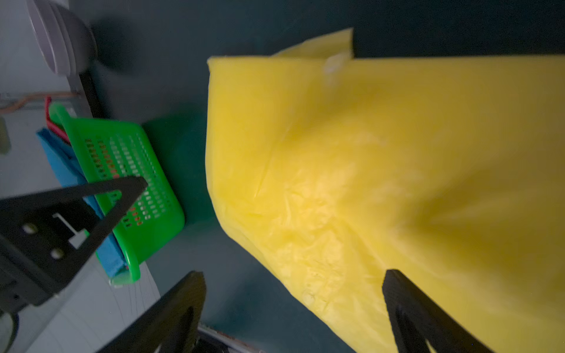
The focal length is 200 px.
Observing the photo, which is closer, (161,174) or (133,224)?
(133,224)

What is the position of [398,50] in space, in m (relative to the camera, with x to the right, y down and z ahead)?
(0.067, -0.068, 0.117)

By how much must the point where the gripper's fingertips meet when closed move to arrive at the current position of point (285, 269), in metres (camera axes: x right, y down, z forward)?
(-0.005, 0.026, 0.078)

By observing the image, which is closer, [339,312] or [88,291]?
[339,312]

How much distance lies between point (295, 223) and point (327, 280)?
0.165ft

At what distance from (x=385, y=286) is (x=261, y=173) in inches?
4.16

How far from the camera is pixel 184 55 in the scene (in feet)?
0.764

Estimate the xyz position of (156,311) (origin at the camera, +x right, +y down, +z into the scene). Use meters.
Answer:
(-0.043, 0.043, 0.066)

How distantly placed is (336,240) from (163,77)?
0.980 ft

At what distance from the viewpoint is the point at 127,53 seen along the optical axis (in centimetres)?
32.0

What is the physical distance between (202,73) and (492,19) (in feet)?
0.766

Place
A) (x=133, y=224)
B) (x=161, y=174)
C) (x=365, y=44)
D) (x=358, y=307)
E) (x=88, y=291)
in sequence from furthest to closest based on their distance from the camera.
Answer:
(x=88, y=291)
(x=161, y=174)
(x=133, y=224)
(x=358, y=307)
(x=365, y=44)

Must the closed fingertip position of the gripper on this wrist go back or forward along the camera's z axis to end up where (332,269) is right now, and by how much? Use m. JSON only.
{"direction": "forward", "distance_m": 0.057}

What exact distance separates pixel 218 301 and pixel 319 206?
0.337m

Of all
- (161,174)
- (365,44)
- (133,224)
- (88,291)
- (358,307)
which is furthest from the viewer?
(88,291)

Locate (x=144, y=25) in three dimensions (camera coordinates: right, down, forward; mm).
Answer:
(-193, -189, 270)

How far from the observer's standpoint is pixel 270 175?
0.153 metres

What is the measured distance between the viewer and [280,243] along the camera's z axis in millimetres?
167

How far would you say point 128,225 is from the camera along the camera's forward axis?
0.286 m

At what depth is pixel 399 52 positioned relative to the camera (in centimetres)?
11.7

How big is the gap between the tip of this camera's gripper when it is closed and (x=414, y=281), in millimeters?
84

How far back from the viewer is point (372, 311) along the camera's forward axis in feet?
0.473

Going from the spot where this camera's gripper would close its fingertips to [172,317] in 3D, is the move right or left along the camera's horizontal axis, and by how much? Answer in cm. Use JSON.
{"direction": "left", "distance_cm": 4.5}

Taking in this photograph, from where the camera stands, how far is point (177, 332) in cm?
8.0

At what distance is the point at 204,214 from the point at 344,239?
23.8 centimetres

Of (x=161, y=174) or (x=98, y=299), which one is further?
(x=98, y=299)

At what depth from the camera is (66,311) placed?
54.9 cm
